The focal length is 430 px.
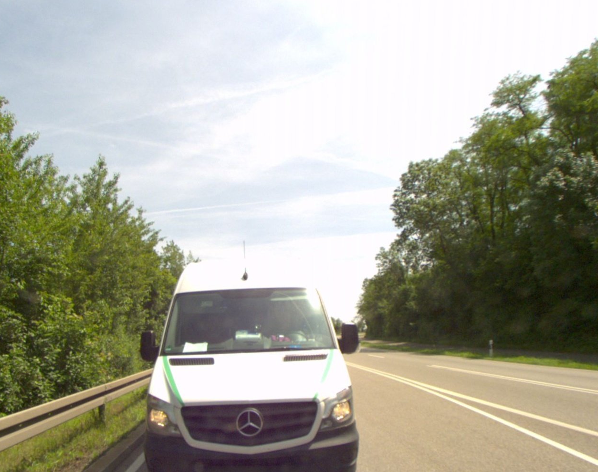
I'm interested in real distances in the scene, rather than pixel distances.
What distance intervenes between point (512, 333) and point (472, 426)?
102 ft

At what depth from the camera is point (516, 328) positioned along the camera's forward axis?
35085 millimetres

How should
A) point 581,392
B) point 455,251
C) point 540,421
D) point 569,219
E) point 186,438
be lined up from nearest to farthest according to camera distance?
1. point 186,438
2. point 540,421
3. point 581,392
4. point 569,219
5. point 455,251

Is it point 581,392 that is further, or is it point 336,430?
point 581,392

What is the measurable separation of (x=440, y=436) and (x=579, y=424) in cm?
265

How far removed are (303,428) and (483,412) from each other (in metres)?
6.89

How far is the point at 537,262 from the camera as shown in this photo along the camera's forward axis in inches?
1158

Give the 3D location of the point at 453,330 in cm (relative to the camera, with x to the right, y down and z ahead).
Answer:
(1703, 1085, 5005)

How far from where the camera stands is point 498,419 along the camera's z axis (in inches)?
310

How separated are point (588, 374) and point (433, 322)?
38.7 meters

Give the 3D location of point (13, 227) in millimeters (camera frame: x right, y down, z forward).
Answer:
(-5242, -173, 7635)

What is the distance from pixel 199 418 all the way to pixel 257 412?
463 millimetres

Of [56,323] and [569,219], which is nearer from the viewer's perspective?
[56,323]

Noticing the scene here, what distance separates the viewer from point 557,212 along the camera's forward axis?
28279mm

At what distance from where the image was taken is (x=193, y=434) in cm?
309

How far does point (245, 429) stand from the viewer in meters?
3.10

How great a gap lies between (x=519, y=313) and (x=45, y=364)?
34676 millimetres

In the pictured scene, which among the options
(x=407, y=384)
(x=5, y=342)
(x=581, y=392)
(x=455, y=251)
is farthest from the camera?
(x=455, y=251)

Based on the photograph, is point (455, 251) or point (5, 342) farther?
point (455, 251)

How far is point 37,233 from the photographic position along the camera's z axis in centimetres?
983

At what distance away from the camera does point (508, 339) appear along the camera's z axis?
35.7 metres

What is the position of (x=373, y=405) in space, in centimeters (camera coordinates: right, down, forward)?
(171, 386, 965)

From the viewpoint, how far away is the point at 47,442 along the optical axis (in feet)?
14.1
